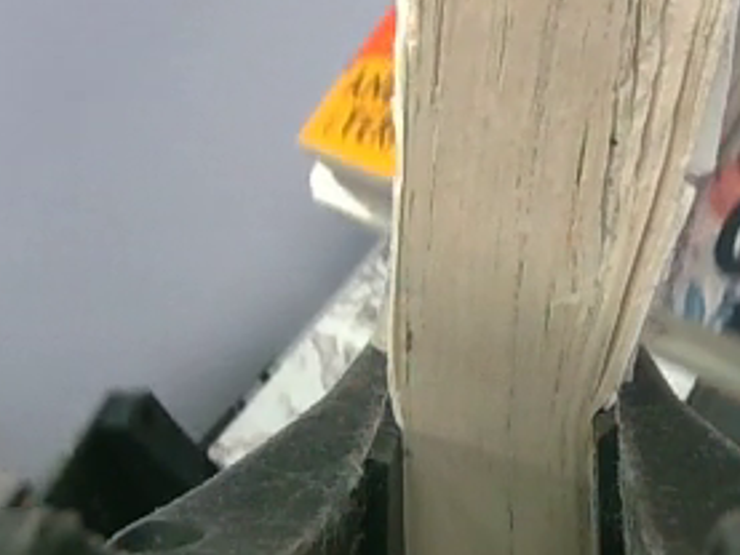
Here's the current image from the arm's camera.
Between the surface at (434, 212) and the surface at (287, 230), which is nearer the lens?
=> the surface at (434, 212)
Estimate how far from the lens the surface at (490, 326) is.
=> about 0.097 m
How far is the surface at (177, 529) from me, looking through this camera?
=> about 0.080 m
